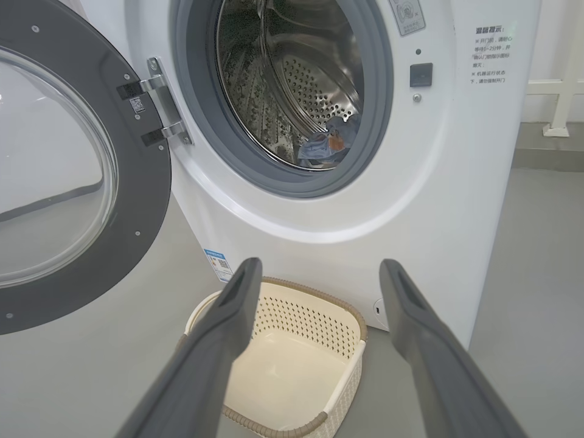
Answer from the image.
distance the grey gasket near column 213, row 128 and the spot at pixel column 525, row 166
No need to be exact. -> About 35 inches.
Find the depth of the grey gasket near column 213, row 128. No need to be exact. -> Estimated at 19 inches.
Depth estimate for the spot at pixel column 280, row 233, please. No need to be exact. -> 20 inches from the camera.
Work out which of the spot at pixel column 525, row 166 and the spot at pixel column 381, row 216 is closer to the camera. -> The spot at pixel column 381, row 216 is in front.
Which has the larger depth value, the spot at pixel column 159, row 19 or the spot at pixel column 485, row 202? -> The spot at pixel column 159, row 19 is the farther one.
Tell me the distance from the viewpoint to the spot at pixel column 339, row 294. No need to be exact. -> Approximately 21 inches.
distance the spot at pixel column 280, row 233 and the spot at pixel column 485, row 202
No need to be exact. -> Around 12 inches.
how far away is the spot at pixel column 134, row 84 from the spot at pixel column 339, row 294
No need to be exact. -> About 18 inches, straight-line.
